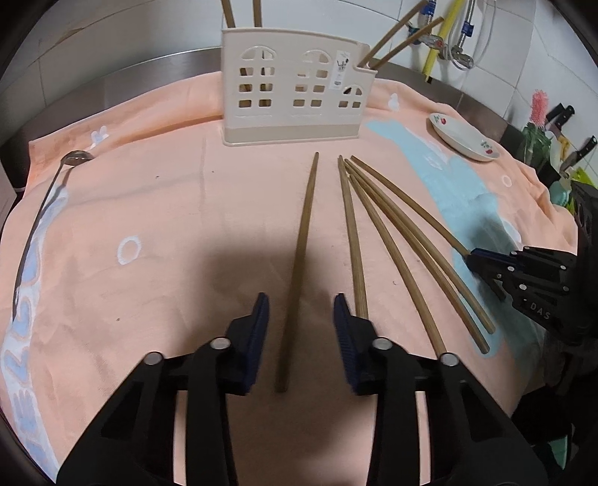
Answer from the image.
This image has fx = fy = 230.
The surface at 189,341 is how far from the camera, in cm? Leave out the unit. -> 11.6
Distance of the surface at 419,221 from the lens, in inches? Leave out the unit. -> 8.2
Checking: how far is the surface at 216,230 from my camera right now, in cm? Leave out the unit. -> 16.9
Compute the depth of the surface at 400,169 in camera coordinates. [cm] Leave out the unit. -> 26.9
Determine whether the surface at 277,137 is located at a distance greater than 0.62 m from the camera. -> No
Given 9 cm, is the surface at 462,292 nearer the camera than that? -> No
